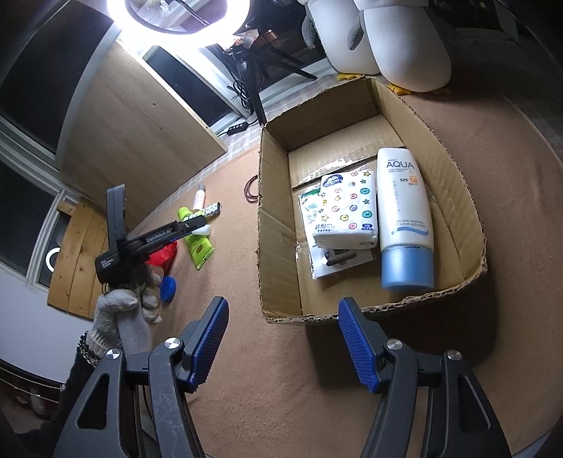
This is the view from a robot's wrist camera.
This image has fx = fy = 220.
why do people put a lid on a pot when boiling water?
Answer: The lid traps heat and steam, so the water boils faster.
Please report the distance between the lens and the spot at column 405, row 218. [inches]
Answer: Roughly 5.9 in.
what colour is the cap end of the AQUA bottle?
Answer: It's blue.
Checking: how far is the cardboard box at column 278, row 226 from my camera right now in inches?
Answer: Roughly 8.8 in.
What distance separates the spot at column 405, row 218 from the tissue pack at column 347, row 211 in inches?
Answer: Roughly 1.9 in.
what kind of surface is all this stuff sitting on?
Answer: It's on a flat surface with a plain brown covering.
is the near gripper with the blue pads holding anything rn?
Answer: No, both of its blue-padded fingers are open with nothing between them.
